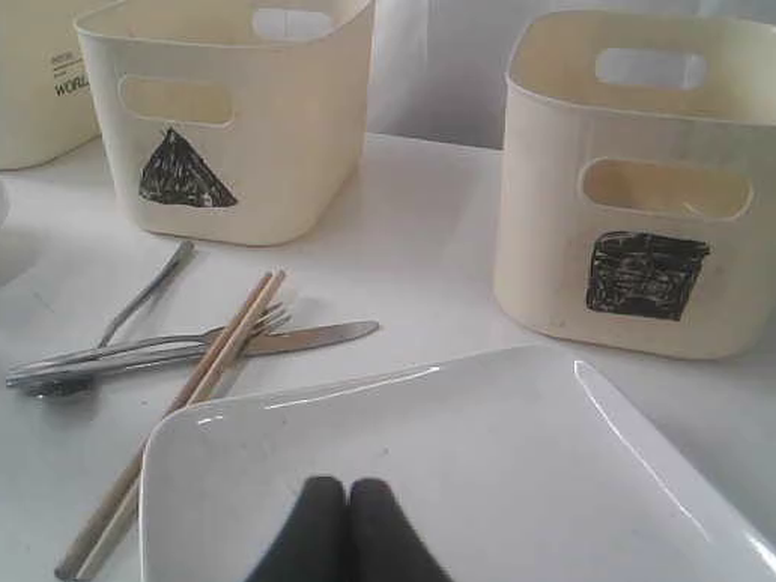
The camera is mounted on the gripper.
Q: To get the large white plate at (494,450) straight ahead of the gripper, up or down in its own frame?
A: down
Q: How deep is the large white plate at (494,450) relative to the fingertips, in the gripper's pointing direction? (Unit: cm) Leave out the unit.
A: 23.7
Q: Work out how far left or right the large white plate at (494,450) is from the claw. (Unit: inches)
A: right by 3.1
